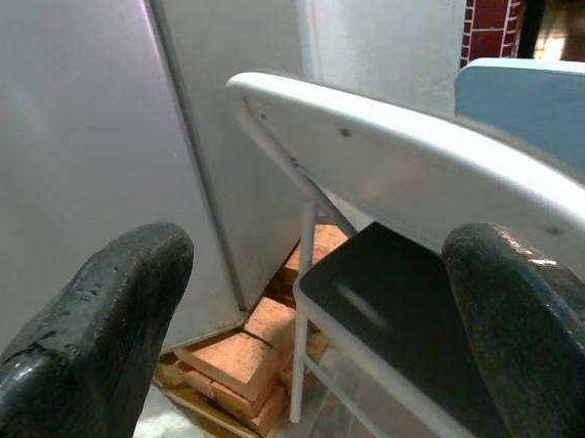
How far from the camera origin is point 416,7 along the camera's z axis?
0.716m

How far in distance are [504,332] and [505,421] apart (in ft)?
0.056

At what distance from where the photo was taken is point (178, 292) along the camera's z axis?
95 mm

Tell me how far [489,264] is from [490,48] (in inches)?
28.56

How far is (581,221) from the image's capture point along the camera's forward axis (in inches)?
8.36

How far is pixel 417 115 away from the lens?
0.877ft

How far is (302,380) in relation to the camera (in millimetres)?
809

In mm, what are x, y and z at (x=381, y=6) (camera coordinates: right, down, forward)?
(164, -392, 751)

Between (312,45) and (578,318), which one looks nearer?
(578,318)

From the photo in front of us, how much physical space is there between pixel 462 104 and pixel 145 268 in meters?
0.682

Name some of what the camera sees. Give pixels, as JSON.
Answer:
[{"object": "black seat", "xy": [414, 313]}]

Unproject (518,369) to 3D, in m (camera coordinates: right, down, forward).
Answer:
(0.040, 0.027, 0.073)

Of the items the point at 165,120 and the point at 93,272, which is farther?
the point at 165,120

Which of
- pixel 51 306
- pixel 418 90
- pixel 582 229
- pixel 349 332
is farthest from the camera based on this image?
pixel 418 90

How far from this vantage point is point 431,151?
10.06 inches

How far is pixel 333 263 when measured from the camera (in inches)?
24.49

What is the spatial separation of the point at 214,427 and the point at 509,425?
36.44 inches

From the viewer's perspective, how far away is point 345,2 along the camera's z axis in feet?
2.565
